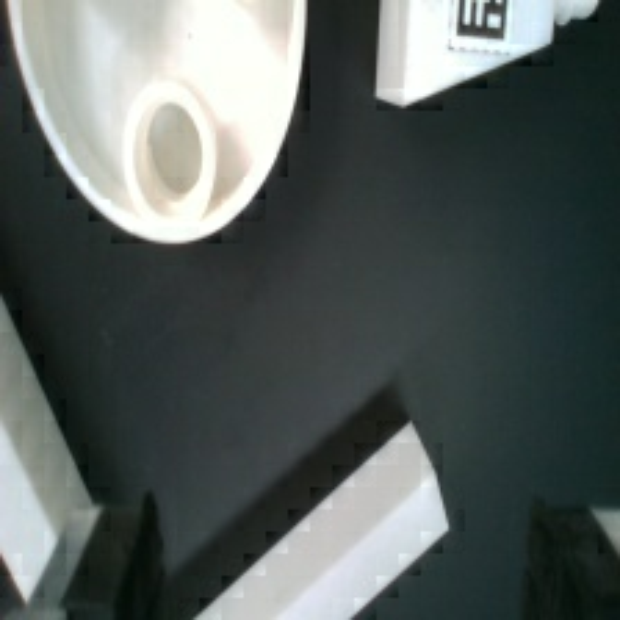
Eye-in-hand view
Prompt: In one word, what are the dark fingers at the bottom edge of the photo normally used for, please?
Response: Gripping

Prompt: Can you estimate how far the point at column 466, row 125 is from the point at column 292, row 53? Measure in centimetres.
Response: roughly 9.6cm

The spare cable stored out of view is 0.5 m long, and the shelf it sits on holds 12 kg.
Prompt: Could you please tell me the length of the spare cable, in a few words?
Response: It is 0.5 m.

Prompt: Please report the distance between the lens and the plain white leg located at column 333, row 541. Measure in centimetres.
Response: About 21.3cm from the camera.

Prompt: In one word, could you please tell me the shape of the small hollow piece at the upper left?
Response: Ring

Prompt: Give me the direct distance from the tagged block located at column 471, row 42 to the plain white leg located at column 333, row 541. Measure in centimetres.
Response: Roughly 13.9cm in a straight line.

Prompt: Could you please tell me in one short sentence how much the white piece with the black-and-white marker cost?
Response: I'm sorry, but the photo can't tell me its price.

